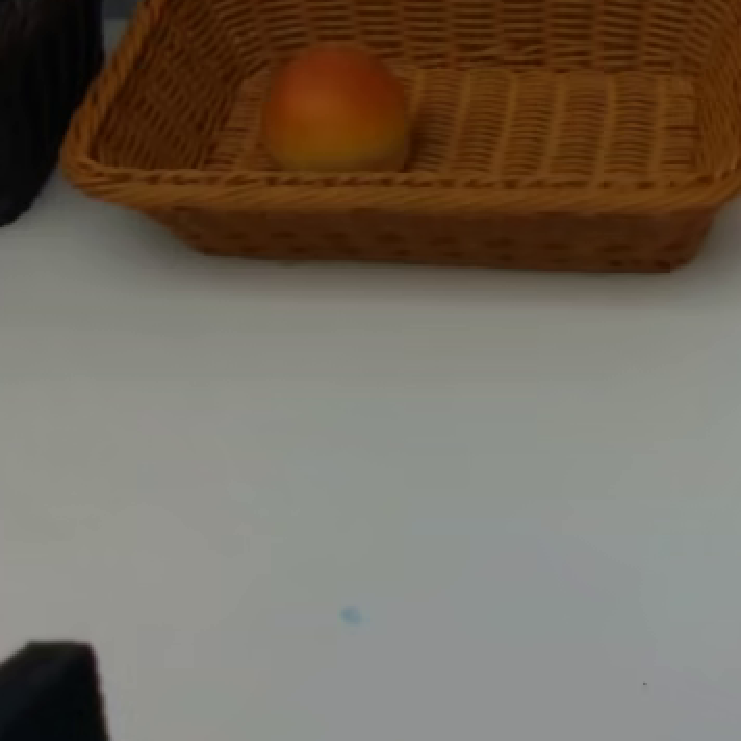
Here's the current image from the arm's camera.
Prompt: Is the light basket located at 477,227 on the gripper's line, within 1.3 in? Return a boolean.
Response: False

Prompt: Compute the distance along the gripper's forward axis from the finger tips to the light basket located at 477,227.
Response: About 16.6 in along the axis.

